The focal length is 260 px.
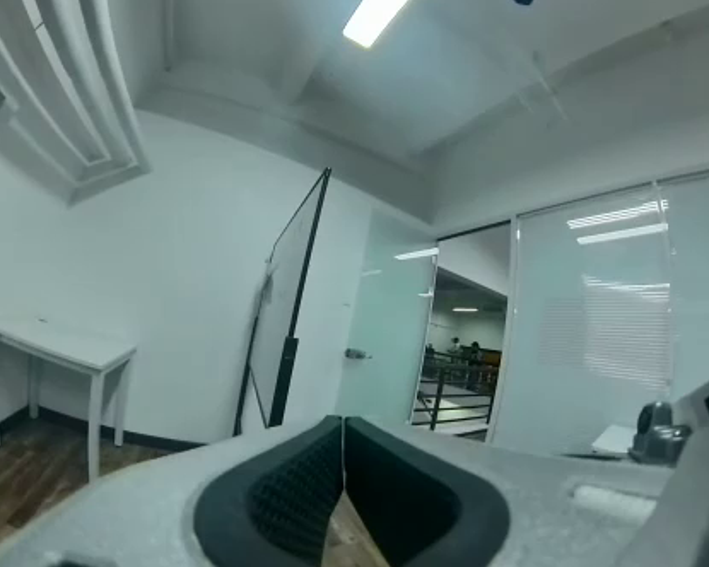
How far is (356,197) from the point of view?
8.099 feet

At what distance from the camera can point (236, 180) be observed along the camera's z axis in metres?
1.949

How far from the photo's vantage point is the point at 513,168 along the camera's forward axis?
90.40 inches

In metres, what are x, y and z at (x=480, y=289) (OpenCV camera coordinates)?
(1.872, 0.080, 3.631)

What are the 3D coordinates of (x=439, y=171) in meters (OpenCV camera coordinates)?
(1.101, -1.442, 3.120)

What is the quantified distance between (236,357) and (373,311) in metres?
1.279

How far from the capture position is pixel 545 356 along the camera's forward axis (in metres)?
1.632

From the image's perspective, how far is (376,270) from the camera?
2491mm

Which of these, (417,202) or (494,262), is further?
(494,262)

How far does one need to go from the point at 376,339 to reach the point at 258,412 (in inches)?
48.90

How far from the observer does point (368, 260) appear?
2.456 m

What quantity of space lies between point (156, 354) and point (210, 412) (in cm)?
61.5

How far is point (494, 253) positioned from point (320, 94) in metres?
3.197

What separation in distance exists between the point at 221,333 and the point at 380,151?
253.0cm

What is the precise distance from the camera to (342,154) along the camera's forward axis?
2.568m

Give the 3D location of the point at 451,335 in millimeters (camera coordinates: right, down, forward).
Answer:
(1452, 768, 3680)

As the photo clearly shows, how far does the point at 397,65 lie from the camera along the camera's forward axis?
2057 millimetres

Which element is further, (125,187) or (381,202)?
(381,202)

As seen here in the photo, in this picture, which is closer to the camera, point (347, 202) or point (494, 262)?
point (347, 202)

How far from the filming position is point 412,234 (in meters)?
2.755

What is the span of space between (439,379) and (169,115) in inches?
164.00

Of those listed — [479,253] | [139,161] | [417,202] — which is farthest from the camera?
[479,253]

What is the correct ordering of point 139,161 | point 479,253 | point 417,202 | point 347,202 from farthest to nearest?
point 479,253 > point 417,202 > point 347,202 > point 139,161
